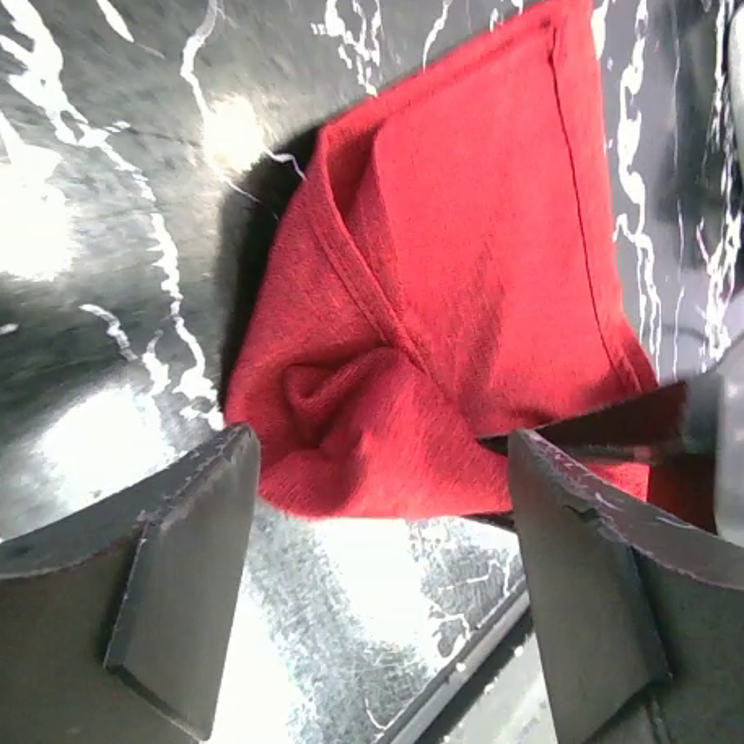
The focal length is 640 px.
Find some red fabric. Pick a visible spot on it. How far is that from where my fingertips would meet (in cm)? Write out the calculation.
Where the fingertips would meet: at (386, 441), depth ≈ 14.9 cm
Red fabric: at (437, 311), depth ≈ 25.0 cm
Forward = object depth - fingertip depth = 25.0 - 14.9 = 10.1 cm
Right of the fingertips ≈ 1.9 cm
Down from the fingertips ≈ -3.8 cm
Distance = √(forward² + right² + down²) = √(10.1² + 1.9² + (-3.8)²) = 11.0 cm
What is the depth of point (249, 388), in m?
0.191
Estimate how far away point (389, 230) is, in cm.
20.2
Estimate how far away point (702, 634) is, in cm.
6.2
